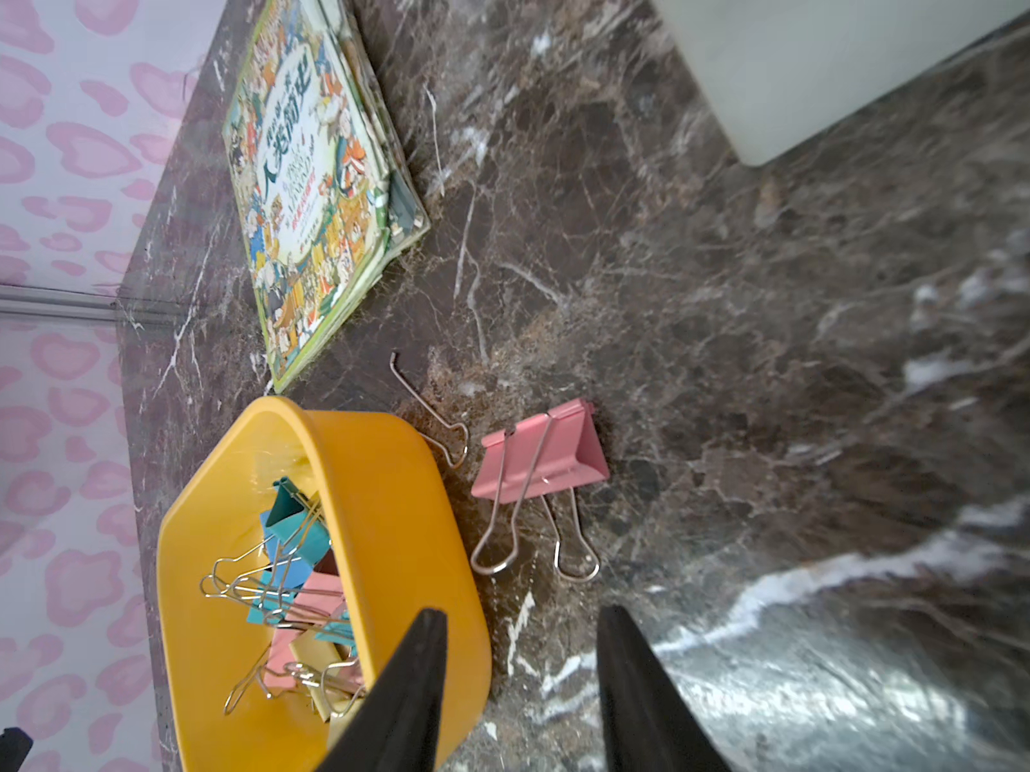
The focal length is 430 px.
Query: What's the actual width across the pink clip @ (573, 459)? Answer in inches.
Result: 1.1 inches
Query: Depth to the pink clip @ (573, 459), please. Answer in inches.
Result: 5.6 inches
